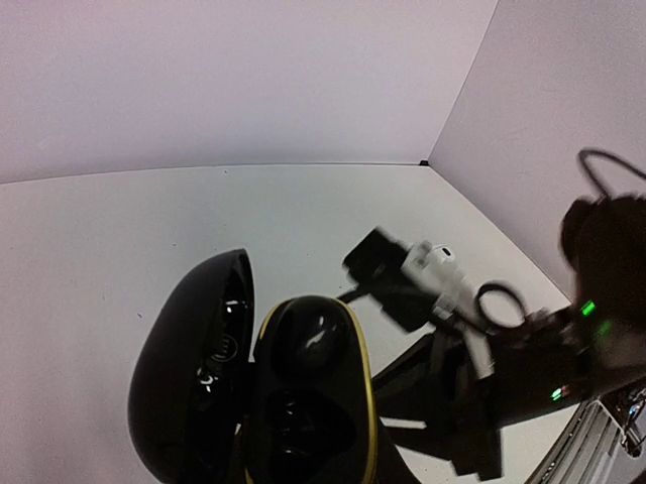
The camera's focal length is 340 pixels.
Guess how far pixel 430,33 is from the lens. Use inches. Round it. 27 inches.
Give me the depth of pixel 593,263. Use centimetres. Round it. Depth: 10 centimetres.
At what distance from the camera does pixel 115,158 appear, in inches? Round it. Roughly 22 inches.
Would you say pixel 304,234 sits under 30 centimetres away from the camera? no
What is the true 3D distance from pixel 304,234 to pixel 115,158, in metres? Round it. Looks like 0.37 metres.
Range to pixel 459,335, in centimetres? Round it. Looks like 19 centimetres.
